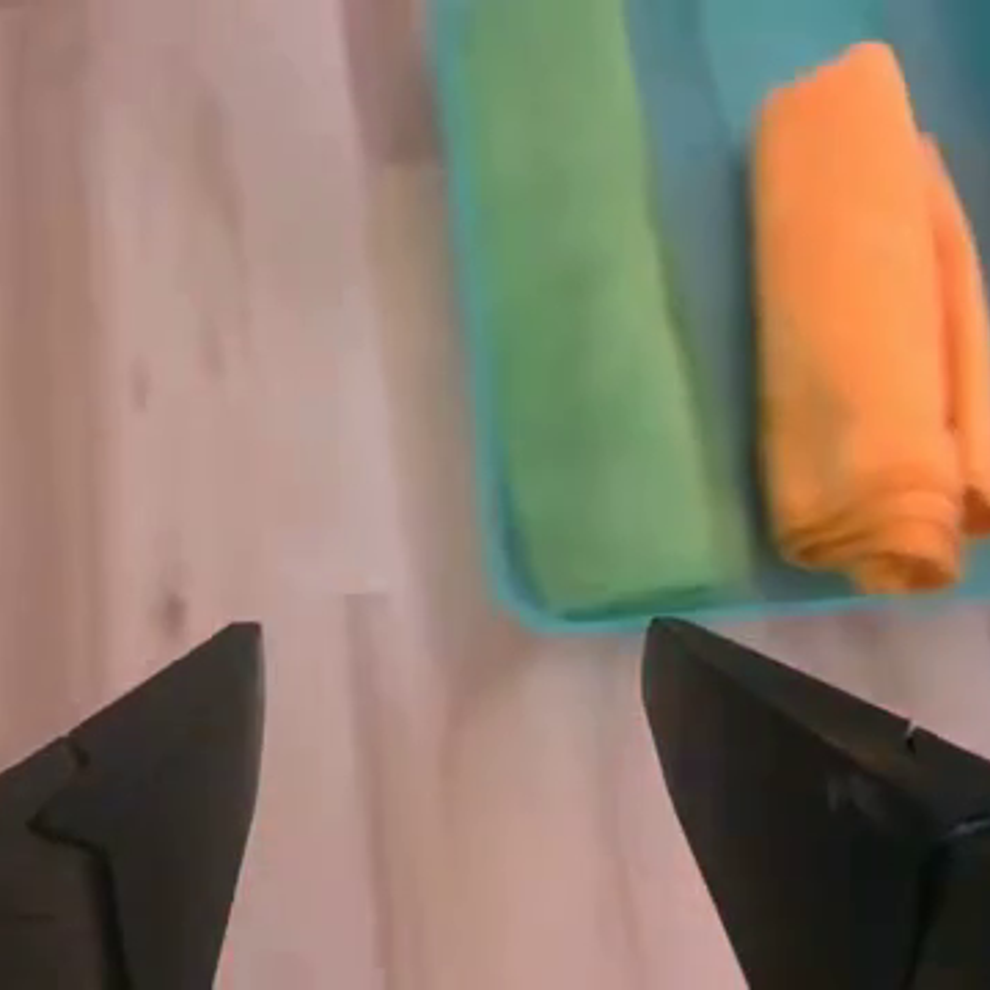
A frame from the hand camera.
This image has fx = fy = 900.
The left/right gap between the gripper fingers and the lime green rolled microfiber towel at x=587, y=331 measures 0.053 meters to the right.
The TCP reaches the bright orange rolled microfiber towel at x=867, y=331 after a tool-frame translation of 0.131 meters to the right, 0.012 meters up and 0.159 meters forward.
For the fingers to line up with the small translucent teal plastic basket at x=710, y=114, the hand should shift 0.114 meters to the right.
Along the gripper's pointing direction, the small translucent teal plastic basket lies ahead of the fingertips by 0.257 meters.
